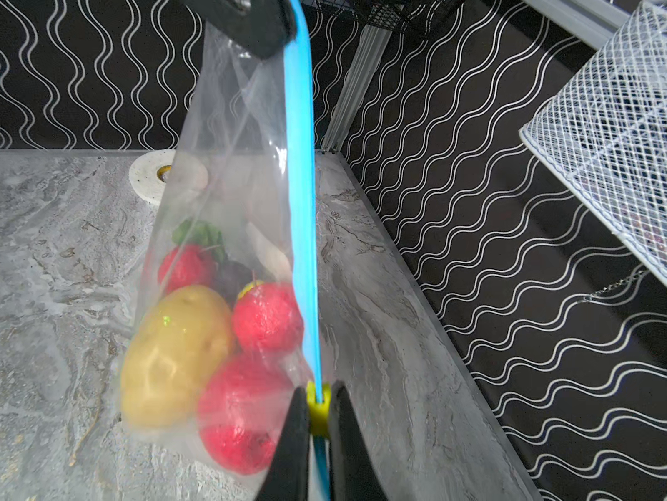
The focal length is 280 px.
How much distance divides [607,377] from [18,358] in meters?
0.677

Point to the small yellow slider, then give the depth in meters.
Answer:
(318, 409), 0.072 meters

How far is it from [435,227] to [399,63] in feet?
1.014

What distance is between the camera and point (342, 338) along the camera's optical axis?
1.422 ft

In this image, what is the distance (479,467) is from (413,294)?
0.246 metres

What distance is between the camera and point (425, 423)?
414 mm

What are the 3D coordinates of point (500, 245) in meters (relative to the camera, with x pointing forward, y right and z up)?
(0.450, 0.257, 0.008)

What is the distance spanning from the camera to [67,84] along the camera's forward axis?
39.6 cm

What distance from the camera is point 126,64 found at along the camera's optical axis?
0.410 m

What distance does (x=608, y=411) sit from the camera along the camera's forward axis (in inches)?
14.73

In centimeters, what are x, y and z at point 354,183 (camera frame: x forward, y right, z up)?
(67.7, 4.8, 15.3)

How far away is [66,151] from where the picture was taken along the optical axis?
0.470 metres

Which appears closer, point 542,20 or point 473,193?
point 542,20

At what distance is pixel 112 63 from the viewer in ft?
1.319

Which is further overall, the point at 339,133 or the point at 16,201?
the point at 339,133

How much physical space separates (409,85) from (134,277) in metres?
0.558

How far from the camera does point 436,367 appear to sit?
0.470 meters

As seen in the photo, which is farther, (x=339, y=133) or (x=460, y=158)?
(x=339, y=133)
